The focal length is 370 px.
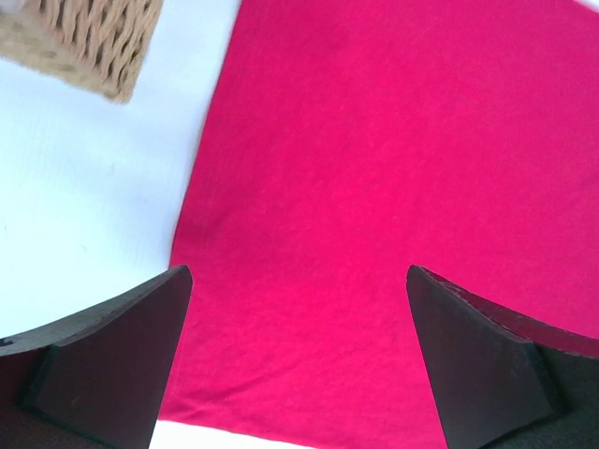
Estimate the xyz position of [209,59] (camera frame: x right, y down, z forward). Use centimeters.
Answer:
(-7.4, -13.7, 29.2)

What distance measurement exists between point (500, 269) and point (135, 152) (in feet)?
1.112

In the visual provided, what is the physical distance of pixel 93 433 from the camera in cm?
8.1

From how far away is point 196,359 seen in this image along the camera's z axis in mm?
306

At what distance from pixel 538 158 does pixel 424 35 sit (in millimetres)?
158

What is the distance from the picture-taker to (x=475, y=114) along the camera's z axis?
1.086ft

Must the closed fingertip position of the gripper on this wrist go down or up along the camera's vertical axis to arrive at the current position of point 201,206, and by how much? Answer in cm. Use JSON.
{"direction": "up", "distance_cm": 3.7}

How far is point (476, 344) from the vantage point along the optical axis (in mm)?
90

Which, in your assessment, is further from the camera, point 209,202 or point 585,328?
point 585,328

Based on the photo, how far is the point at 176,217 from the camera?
11.64 inches

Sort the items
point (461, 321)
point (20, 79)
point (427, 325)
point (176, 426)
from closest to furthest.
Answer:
1. point (461, 321)
2. point (427, 325)
3. point (20, 79)
4. point (176, 426)

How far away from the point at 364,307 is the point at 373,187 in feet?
0.347

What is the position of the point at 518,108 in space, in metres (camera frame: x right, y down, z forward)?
(0.201, -0.113, 0.337)

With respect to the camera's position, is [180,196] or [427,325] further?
[180,196]

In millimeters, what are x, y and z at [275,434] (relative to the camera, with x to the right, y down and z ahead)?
(-23, 181, 322)

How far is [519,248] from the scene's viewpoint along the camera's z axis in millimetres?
347

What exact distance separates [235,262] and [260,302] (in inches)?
1.59

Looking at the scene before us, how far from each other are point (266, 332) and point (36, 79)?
0.873 feet

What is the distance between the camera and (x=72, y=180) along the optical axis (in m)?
0.282

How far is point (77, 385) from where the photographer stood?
75 millimetres

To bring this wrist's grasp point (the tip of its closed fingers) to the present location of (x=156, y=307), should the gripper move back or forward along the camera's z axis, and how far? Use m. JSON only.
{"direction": "back", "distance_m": 0.035}

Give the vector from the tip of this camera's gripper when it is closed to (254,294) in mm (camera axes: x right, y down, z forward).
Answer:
(-38, 37, 160)

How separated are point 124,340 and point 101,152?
237 millimetres

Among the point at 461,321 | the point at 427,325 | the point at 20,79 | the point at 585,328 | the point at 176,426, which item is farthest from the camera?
the point at 585,328

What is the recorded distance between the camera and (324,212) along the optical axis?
1.030ft

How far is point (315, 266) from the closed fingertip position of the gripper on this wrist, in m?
0.168

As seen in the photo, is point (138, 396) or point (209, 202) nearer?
point (138, 396)
